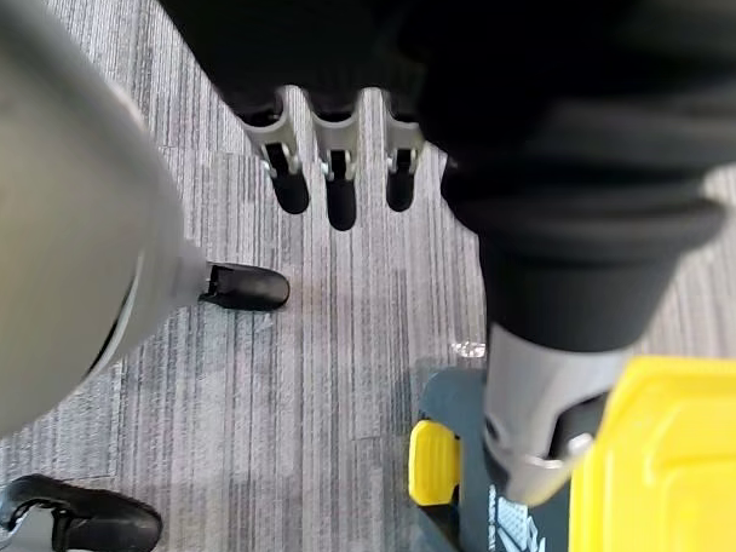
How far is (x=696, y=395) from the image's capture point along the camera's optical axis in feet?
0.757

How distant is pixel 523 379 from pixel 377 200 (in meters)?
0.583

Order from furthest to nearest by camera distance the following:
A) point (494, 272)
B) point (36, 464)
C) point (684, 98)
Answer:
point (36, 464)
point (494, 272)
point (684, 98)

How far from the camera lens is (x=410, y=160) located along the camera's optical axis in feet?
0.543

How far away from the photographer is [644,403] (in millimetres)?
225

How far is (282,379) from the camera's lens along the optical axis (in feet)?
1.864

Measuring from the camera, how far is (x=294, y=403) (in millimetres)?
567

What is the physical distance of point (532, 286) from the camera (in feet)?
0.234

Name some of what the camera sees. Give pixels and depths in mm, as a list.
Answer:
- yellow lid (673, 470): 216 mm

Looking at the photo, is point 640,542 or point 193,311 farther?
point 193,311

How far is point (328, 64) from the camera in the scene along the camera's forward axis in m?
0.062

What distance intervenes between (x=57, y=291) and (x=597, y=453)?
296mm

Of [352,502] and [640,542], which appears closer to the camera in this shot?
[640,542]

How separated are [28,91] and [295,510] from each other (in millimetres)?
588

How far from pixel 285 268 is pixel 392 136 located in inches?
18.50

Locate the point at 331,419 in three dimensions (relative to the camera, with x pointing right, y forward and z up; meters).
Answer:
(-0.058, 0.575, -0.226)

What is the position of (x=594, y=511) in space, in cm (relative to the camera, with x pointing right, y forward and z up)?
(14.3, 22.1, -14.8)

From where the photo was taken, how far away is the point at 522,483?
0.368ft
